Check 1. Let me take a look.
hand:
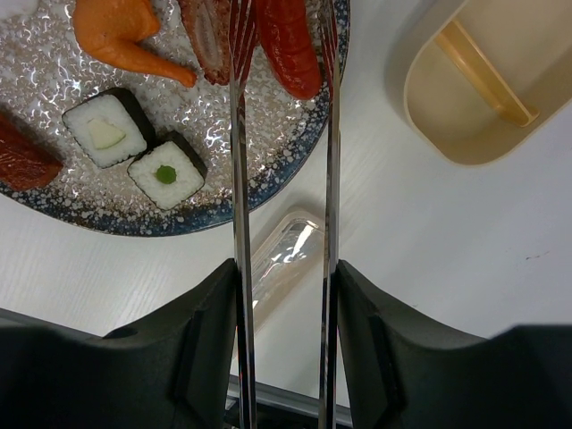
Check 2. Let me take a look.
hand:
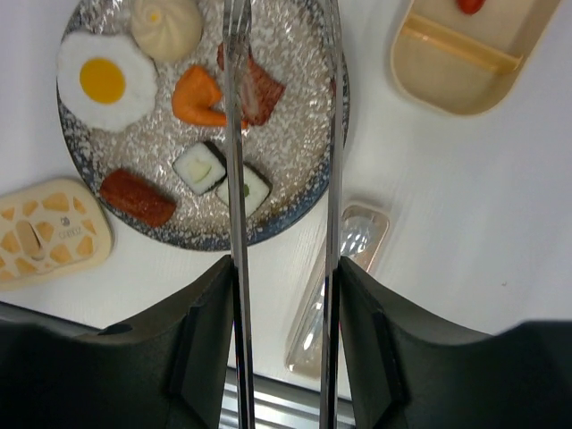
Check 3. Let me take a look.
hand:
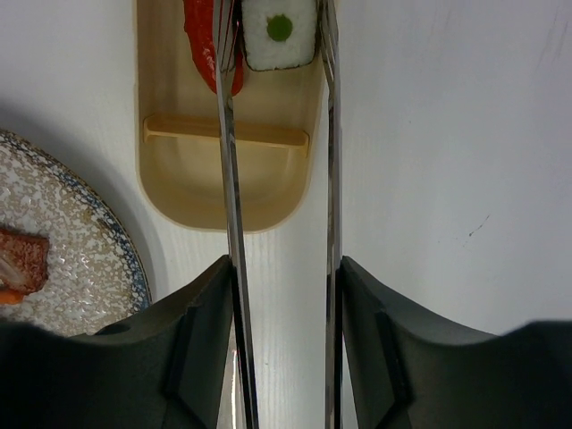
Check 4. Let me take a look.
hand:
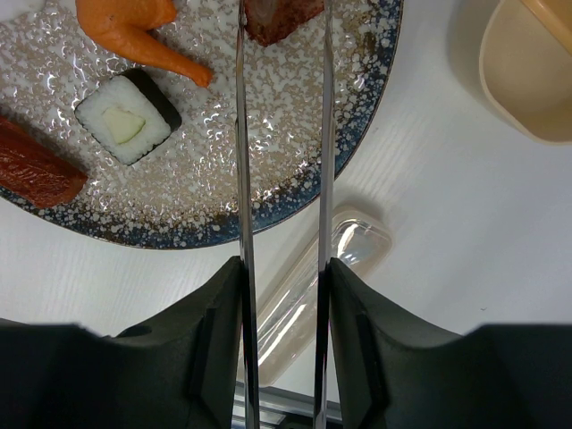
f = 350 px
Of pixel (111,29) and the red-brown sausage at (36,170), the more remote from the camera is the red-brown sausage at (36,170).
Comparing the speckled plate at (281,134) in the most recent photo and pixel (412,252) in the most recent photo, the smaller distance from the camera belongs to the speckled plate at (281,134) in the most recent photo.
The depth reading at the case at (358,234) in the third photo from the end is 33.4 centimeters.
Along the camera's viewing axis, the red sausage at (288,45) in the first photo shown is 20.0 centimeters out.
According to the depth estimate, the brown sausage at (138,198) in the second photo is 34.0 centimeters from the camera.
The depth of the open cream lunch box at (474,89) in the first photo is 25.1 centimeters.
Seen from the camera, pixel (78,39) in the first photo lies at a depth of 19.3 centimeters.
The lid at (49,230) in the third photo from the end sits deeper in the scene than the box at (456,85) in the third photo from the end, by 7.1 centimeters.
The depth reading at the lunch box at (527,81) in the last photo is 21.1 centimeters.
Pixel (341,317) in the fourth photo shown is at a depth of 10.3 centimeters.
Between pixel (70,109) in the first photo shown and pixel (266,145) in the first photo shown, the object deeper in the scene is pixel (266,145) in the first photo shown.
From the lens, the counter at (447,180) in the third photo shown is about 27.4 centimeters away.
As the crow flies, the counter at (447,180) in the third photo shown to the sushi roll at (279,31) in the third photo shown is 17.2 centimeters.
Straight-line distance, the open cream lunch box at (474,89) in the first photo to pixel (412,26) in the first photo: 6.6 centimeters.
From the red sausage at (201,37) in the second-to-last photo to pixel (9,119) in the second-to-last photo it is 13.6 centimeters.
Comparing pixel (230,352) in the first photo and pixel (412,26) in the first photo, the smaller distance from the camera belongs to pixel (230,352) in the first photo.
